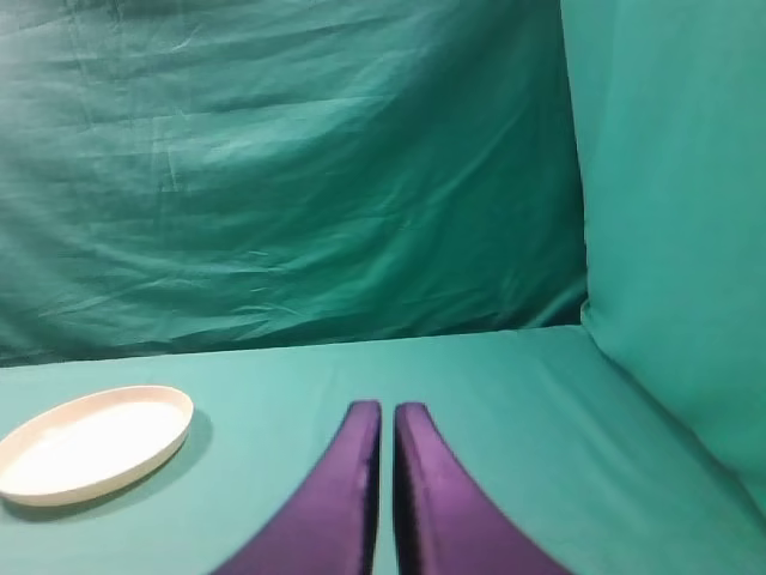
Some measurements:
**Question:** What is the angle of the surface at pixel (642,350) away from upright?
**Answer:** approximately 0 deg

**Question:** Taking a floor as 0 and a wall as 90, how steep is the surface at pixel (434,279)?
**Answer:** approximately 87 deg

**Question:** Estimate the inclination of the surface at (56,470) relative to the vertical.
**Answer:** approximately 89 deg

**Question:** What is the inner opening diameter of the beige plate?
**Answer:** approximately 18 cm

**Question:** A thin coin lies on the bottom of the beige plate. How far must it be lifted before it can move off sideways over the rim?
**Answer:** approximately 2 cm

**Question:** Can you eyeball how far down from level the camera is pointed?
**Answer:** approximately 20 deg

